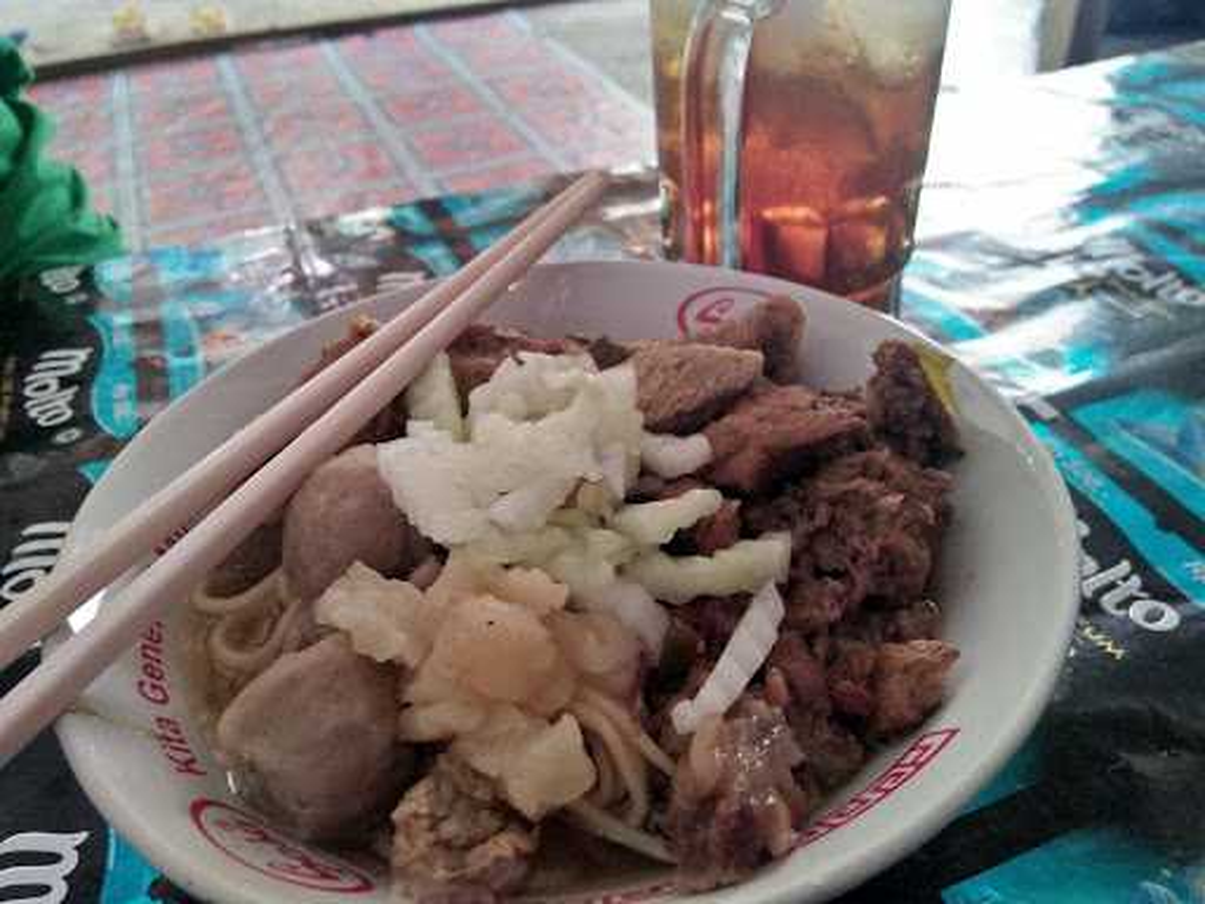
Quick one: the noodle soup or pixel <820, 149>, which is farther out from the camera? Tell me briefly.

My answer is pixel <820, 149>.

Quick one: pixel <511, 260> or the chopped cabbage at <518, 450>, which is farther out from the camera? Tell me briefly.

My answer is pixel <511, 260>.

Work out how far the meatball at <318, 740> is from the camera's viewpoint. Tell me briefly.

It's roughly 263 mm from the lens.

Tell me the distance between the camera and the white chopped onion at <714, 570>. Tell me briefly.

Somewhere near 286 mm.

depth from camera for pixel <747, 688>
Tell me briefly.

The depth is 275 mm.

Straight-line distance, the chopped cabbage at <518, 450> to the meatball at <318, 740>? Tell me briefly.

It comes to 63 mm.

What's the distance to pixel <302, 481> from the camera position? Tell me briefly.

Approximately 295 mm.

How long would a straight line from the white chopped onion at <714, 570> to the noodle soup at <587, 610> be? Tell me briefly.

Somewhere around 24 mm.

